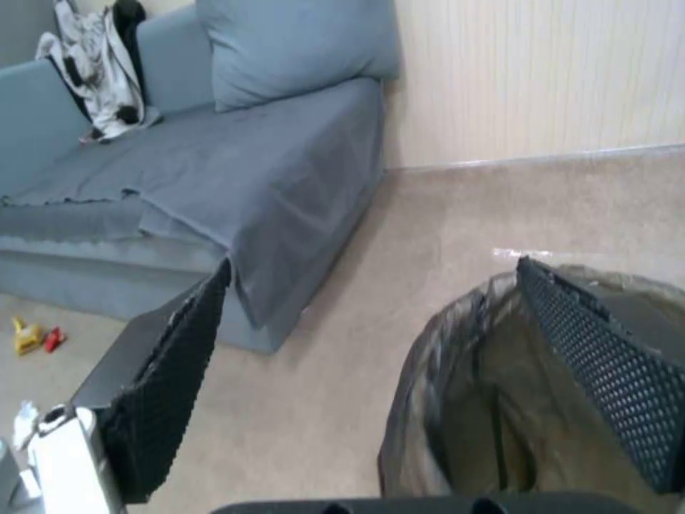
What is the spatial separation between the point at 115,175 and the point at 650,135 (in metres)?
1.46

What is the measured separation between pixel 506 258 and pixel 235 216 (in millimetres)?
598

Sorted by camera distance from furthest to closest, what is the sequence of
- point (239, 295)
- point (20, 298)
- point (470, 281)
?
point (20, 298) > point (470, 281) > point (239, 295)

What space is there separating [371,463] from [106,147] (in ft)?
4.05

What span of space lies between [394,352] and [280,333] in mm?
236

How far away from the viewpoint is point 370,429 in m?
0.56

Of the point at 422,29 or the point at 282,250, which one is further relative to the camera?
the point at 422,29

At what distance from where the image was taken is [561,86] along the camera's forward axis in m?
1.02

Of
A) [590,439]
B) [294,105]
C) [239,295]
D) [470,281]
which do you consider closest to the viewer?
[590,439]

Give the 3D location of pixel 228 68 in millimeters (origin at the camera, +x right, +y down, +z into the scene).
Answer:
(-370, -476, 1144)

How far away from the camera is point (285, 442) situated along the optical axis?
0.57 meters

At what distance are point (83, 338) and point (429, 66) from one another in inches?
47.31

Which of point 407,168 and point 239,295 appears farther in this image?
point 407,168

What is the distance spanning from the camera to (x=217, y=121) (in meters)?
1.10

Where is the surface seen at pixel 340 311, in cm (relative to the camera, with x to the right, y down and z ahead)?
(-0.1, 8.5, 79.3)

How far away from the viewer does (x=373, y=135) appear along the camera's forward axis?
1032mm

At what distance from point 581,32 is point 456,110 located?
1.179 ft

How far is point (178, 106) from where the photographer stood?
1406mm

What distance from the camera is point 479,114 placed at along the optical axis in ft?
3.71

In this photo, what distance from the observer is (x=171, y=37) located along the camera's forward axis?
128.1cm

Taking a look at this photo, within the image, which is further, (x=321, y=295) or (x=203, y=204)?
(x=321, y=295)

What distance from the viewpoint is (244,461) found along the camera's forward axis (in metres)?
0.57

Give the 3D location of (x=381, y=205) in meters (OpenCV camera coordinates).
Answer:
(0.129, -0.134, 1.124)
